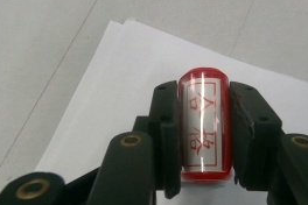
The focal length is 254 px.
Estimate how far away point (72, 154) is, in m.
0.14
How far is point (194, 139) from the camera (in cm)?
10.4
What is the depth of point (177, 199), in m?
0.13
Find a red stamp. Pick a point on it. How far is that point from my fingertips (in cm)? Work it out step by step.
Where the fingertips would meet: pixel (196, 117), depth: about 10.8 cm
Red stamp: pixel (203, 128), depth: about 10.4 cm
Forward = object depth - fingertip depth = 10.4 - 10.8 = -0.4 cm
Right of the fingertips: about 0.3 cm
Down from the fingertips: about 0.5 cm
Total distance = sqrt(forward^2 + right^2 + down^2) = sqrt((-0.4)^2 + 0.3^2 + 0.5^2) = 0.7 cm
